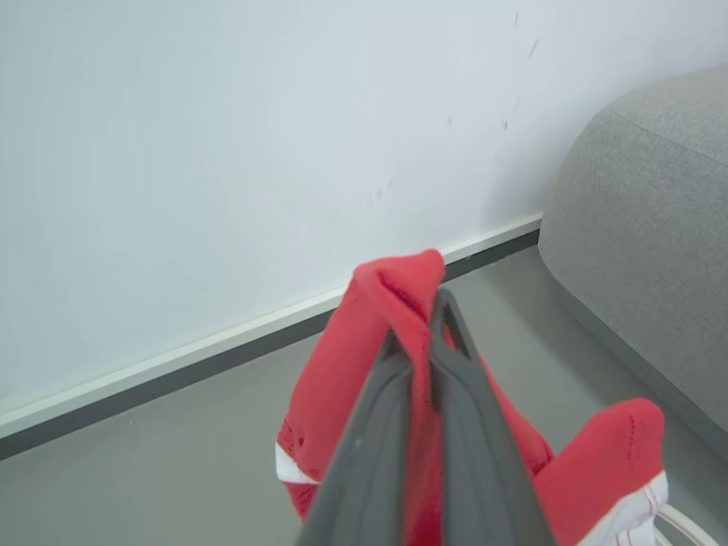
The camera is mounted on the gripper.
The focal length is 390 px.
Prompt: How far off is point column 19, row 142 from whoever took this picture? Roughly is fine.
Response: 14 inches

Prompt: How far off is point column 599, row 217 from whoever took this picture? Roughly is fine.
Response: 15 inches

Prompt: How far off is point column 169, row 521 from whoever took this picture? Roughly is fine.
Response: 17 inches

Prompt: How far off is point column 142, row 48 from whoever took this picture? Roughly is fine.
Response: 13 inches

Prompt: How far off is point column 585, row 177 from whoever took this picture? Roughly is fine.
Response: 15 inches

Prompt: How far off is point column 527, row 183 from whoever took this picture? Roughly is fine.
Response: 24 inches

